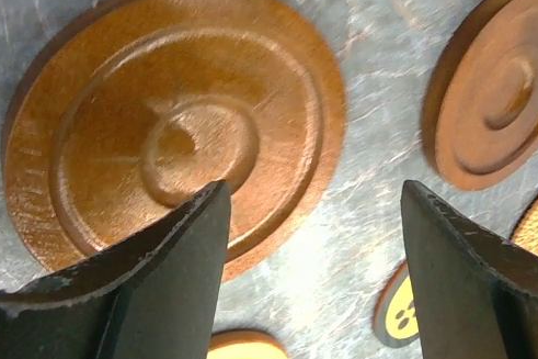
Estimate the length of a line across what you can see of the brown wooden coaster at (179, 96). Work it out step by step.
True size: about 10.7 cm
Edge pixels: (7, 119), (342, 138)
Apparent size = sqrt((342 - 7)^2 + (138 - 119)^2) = 336 px
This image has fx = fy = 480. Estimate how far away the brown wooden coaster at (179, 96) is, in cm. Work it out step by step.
Distance = focal length * true size / apparent size = 480 * 10.7 / 336 = 15.3 cm
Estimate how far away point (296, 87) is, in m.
0.16
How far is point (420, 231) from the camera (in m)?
0.12
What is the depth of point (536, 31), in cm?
22.7
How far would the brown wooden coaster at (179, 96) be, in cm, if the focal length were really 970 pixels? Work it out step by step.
Distance = focal length * true size / apparent size = 970 * 10.7 / 336 = 30.9 cm
